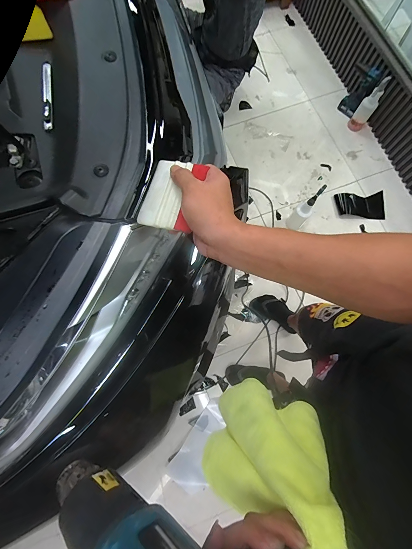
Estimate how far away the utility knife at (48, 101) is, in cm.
39.9
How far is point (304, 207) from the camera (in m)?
1.296
